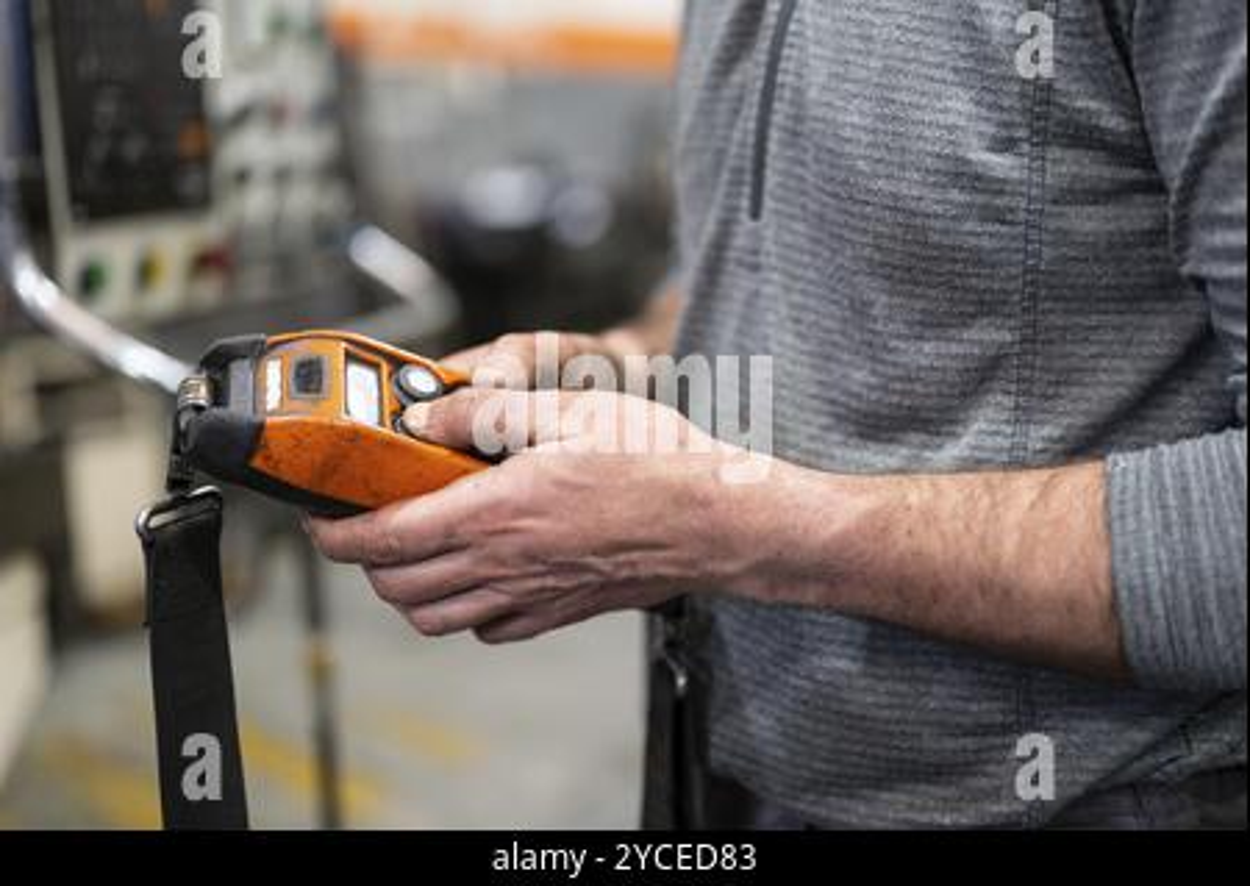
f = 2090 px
Input: What would you say the width of the black suspender strap near (193, 665) is? Answer in a sentence.
Output: I'd put it at 1.4 inches.
Input: What width must the gripper clear to close on the orange crane controller near (318, 420)? Answer in a sentence.
Output: My estimate is 3.1 inches.
Input: Find the distance between the orange crane controller near (318, 420) and the camera. Tell me briefly.
Output: 35.3 inches.
